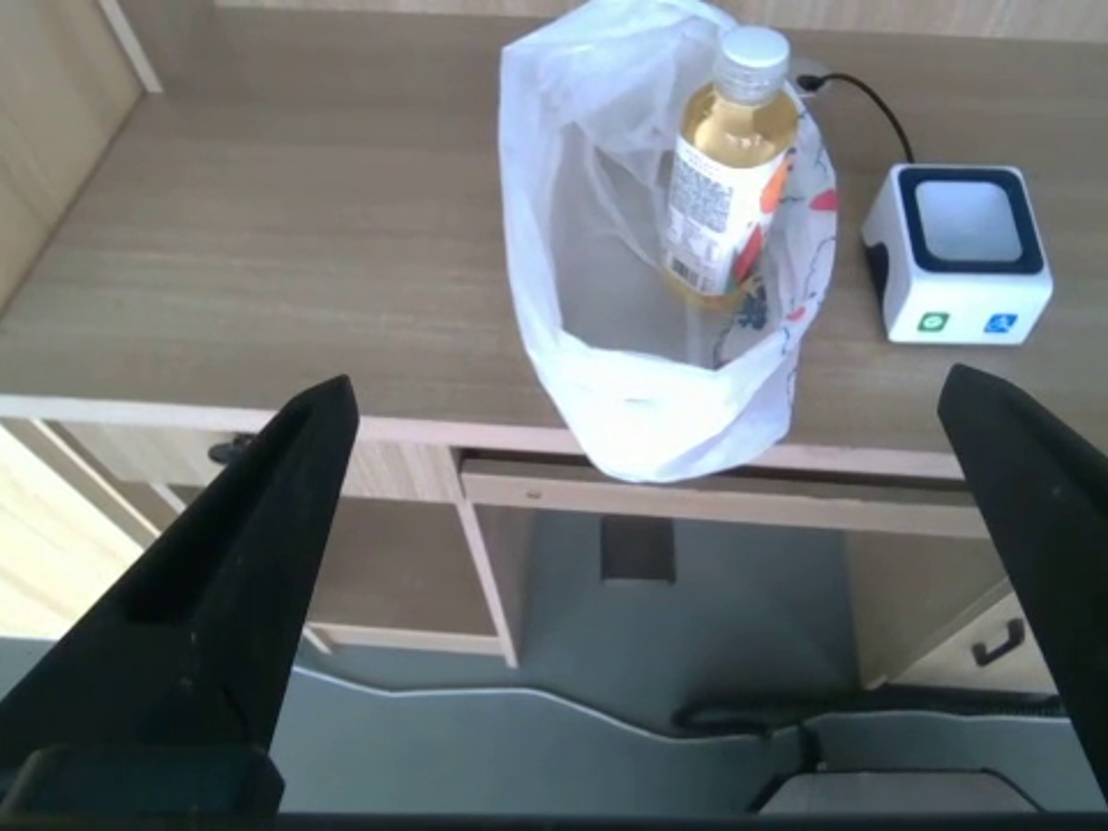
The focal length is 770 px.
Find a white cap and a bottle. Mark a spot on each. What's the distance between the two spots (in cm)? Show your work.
White cap: pixel (751, 68), depth: about 40.8 cm
Bottle: pixel (737, 137), depth: about 43.5 cm
Difference in the image plane: about 2.7 cm
Depth difference = 43.5 - 40.8 = 2.7 cm
Distance = sqrt(difference in the image plane^2 + depth difference^2) = sqrt(2.7^2 + 2.7^2) = 3.8 cm
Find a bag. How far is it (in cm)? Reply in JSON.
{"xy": [670, 418], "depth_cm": 41.8}
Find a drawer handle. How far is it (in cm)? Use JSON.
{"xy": [986, 656], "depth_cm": 80.7}
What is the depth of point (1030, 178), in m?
0.622
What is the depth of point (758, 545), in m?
1.220
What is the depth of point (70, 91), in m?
0.594
